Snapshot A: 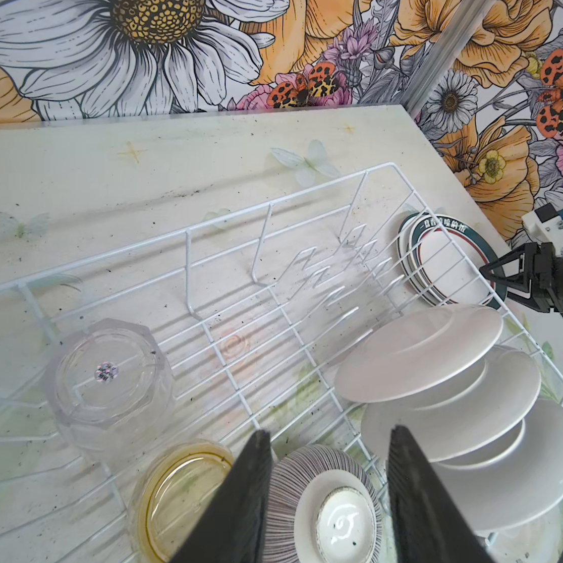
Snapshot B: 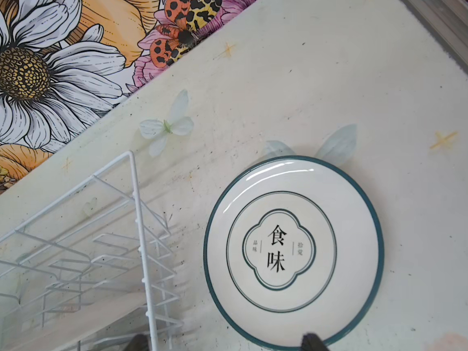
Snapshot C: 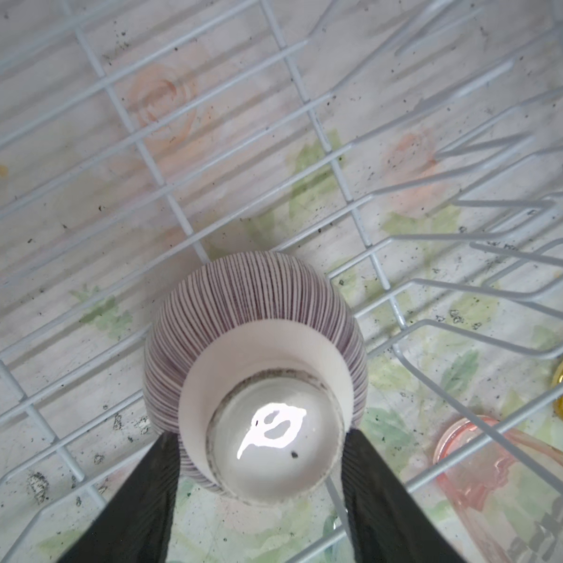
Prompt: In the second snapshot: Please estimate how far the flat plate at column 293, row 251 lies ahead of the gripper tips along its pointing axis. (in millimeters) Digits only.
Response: 159

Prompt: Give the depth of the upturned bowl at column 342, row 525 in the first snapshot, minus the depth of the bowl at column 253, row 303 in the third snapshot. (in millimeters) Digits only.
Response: 130

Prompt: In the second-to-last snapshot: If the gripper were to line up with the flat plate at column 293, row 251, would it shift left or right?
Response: right

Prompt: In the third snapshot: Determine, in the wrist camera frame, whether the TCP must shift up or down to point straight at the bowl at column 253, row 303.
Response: up

